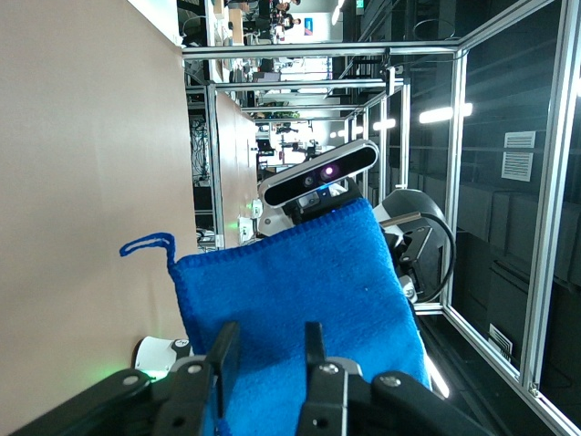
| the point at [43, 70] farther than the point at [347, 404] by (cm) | 51 |
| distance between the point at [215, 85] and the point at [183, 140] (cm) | 81 |
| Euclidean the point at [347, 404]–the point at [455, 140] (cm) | 155 |
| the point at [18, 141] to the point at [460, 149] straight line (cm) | 145 |
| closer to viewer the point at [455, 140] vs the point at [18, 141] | point at [18, 141] |
